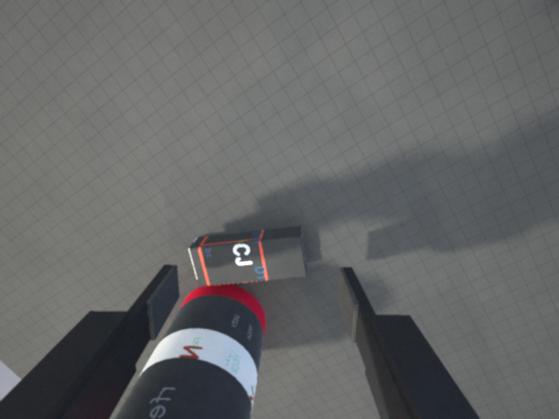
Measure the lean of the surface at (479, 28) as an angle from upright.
about 90°
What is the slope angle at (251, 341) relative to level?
about 90°
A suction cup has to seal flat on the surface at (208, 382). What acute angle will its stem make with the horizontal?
about 0°
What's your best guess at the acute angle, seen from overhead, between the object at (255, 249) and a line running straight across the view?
about 9°
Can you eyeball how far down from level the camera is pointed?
about 70°
